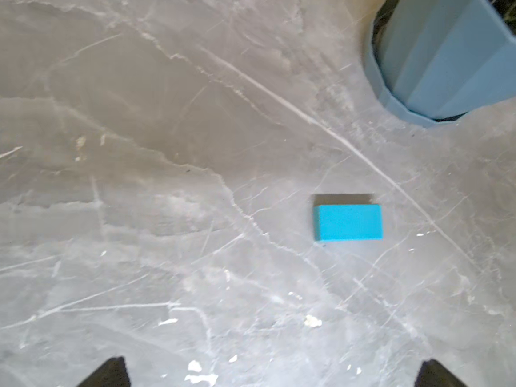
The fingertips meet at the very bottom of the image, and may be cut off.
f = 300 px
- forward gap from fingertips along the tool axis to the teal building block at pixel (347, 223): 16.5 cm
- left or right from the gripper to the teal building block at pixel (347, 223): right
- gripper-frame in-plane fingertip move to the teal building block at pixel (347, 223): right 7.1 cm and down 4.2 cm
